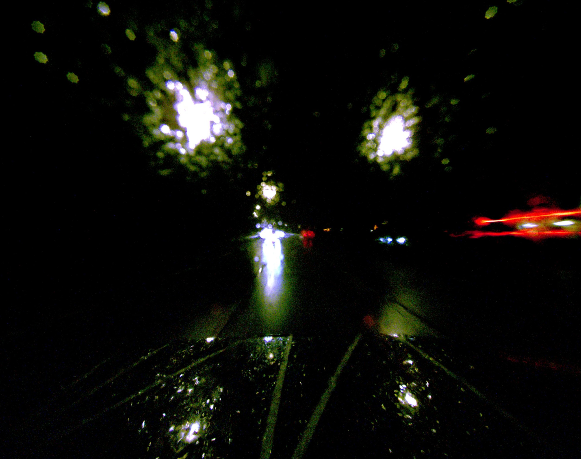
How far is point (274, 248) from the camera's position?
20032mm

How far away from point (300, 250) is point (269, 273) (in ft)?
30.1

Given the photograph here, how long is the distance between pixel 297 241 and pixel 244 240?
822 centimetres

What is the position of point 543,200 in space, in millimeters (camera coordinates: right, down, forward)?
(13604, -1667, 11007)

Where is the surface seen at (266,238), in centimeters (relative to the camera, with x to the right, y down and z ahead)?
(-529, 133, 4301)

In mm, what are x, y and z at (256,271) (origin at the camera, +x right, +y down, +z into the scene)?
(-1552, 1711, 8906)

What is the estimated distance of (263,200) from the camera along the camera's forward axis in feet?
99.6

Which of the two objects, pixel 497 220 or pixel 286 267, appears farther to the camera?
pixel 497 220

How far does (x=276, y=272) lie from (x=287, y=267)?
4.32 ft

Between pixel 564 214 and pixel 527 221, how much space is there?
2792 mm

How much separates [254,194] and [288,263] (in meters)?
27.8

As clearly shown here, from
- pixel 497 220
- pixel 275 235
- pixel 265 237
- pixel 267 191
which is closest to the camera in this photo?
pixel 497 220

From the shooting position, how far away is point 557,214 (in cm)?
1604

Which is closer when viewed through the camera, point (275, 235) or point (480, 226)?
point (480, 226)

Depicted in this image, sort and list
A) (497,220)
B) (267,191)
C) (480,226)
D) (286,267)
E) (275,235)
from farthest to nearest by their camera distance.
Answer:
(275,235) → (267,191) → (480,226) → (497,220) → (286,267)

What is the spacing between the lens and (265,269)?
9.05 metres

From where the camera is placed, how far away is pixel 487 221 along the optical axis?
22390 mm

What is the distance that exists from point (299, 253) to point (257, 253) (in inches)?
138

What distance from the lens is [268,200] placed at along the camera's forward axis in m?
30.4

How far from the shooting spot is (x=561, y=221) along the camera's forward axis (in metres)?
15.9

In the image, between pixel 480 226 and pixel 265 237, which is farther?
pixel 265 237

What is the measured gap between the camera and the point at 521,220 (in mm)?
18838

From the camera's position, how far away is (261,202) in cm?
3137
